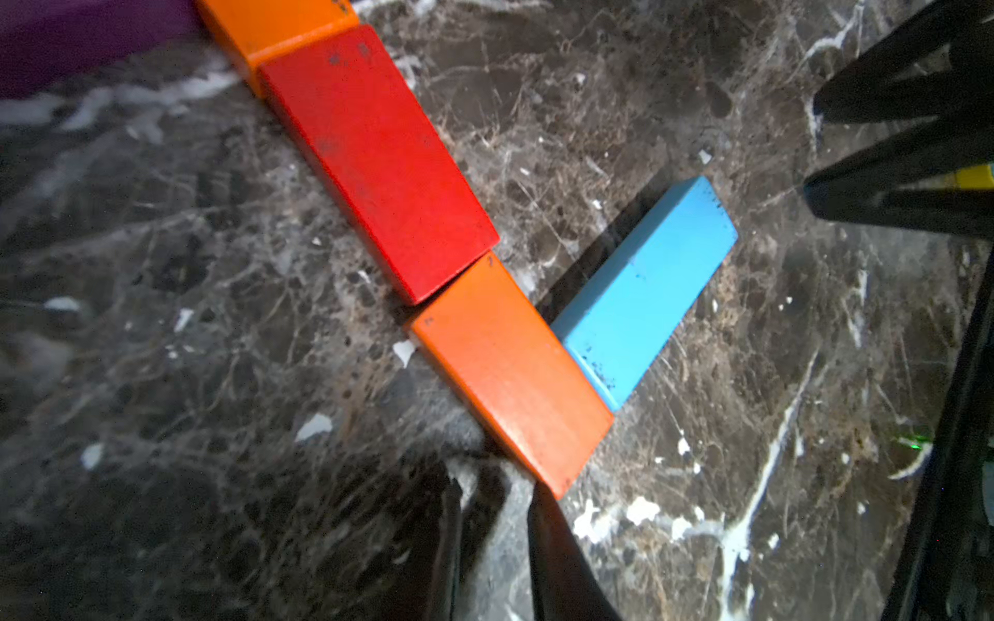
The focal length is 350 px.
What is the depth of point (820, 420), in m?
0.170
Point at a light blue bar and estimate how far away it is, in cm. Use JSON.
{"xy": [623, 315], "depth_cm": 11.0}
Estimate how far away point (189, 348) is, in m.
0.078
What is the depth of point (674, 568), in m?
0.127
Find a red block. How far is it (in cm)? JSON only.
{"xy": [339, 95], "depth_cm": 8.2}
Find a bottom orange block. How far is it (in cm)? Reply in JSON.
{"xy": [481, 328], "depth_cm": 9.0}
